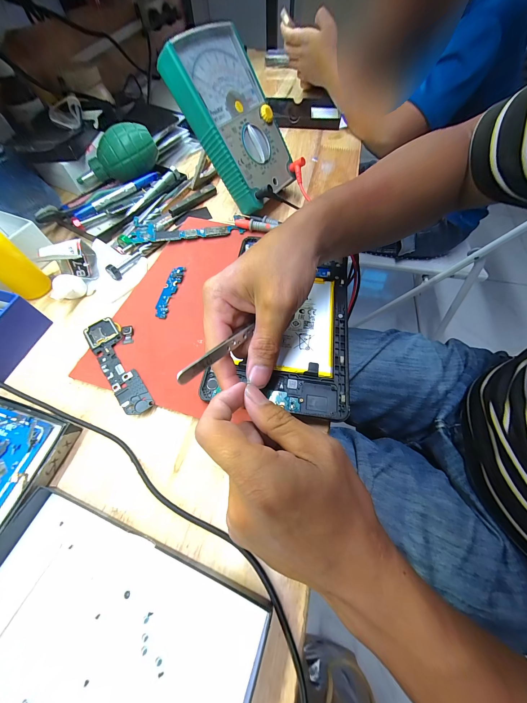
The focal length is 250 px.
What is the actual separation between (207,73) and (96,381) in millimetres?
340

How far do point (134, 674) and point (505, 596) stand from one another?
0.330 metres

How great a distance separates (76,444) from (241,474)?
0.537ft

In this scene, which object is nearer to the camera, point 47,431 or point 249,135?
point 47,431

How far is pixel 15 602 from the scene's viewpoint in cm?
15.3

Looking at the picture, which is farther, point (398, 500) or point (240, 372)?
point (398, 500)

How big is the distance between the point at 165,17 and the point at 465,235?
36.91 inches

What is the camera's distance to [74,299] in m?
0.275

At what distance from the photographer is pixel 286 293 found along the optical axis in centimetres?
16.5

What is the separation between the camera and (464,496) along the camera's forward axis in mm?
291

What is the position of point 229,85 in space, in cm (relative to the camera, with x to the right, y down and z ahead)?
(-3.9, -30.4, 28.2)

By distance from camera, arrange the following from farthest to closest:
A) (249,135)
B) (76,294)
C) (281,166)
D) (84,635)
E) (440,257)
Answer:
(440,257)
(281,166)
(249,135)
(76,294)
(84,635)

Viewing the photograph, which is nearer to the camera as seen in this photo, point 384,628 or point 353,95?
point 384,628

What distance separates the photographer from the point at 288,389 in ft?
0.689

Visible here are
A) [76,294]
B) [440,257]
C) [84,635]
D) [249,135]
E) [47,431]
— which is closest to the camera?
[84,635]

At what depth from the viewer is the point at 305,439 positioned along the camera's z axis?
5.67 inches

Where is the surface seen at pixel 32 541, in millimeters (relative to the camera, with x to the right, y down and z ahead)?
(-156, 128, 166)

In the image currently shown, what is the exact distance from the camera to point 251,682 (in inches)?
4.93

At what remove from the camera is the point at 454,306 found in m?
0.802

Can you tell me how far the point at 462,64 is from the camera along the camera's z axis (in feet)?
1.239

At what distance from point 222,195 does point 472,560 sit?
0.531 m

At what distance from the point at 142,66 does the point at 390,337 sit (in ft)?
2.782

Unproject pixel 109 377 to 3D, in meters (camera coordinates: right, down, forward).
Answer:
(-0.137, 0.023, 0.219)
